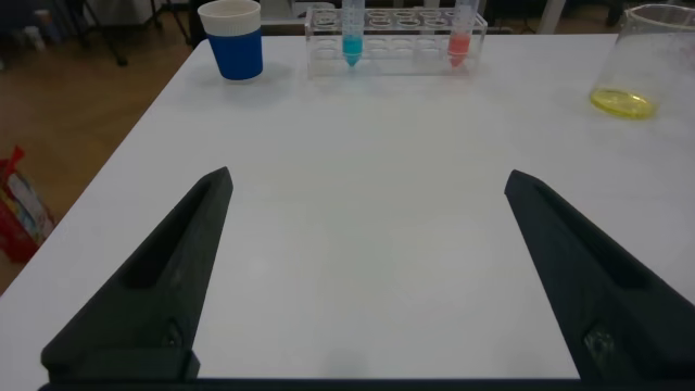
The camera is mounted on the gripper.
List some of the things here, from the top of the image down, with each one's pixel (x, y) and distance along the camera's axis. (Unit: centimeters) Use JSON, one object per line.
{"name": "blue and white cup", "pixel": [232, 27], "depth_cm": 42.2}
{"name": "clear plastic tube rack", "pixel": [395, 41], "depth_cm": 58.0}
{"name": "glass beaker", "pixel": [655, 45], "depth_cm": 36.1}
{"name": "tube with blue liquid", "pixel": [357, 49], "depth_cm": 47.5}
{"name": "tube with red liquid", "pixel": [458, 52], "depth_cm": 47.9}
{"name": "red bag", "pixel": [25, 222], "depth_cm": 104.6}

